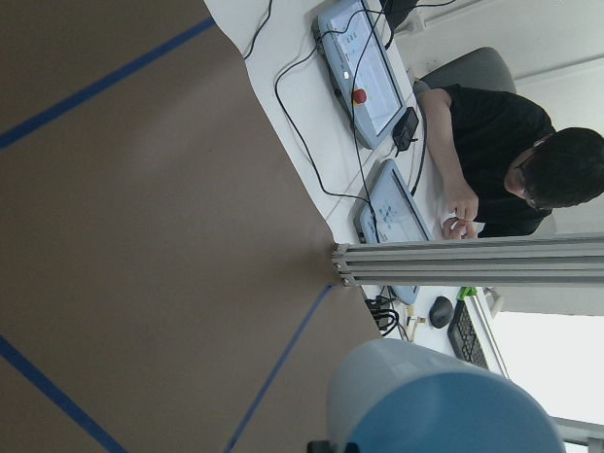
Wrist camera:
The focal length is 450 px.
the spot at [591, 247] z-depth (centimetres):
48
the spot at [256, 281] depth (centimetres):
57
distance camera to the spot at [215, 215] (centimetres):
52
the spot at [442, 35] depth beyond the spot at [472, 164] (centimetres):
95
